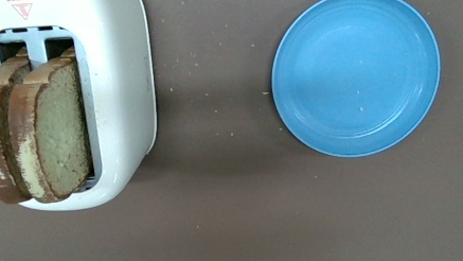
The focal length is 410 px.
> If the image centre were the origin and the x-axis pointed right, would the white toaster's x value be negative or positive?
negative
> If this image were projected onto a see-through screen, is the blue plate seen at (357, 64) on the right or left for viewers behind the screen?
left
